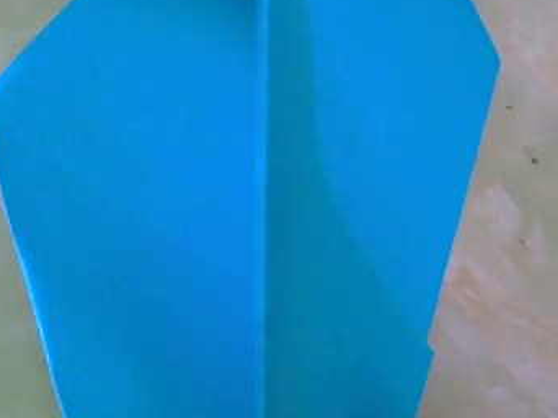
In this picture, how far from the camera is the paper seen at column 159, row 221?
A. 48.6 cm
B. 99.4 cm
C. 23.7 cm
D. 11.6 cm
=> D.
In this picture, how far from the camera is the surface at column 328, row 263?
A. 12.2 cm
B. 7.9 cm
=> A.
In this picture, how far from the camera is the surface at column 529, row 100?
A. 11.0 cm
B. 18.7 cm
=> B.
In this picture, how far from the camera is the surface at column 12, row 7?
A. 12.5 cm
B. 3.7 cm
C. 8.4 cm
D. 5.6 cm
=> A.
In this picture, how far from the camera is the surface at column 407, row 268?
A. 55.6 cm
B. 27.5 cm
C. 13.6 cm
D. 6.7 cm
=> C.
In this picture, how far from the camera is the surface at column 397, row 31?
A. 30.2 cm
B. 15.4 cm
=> B.
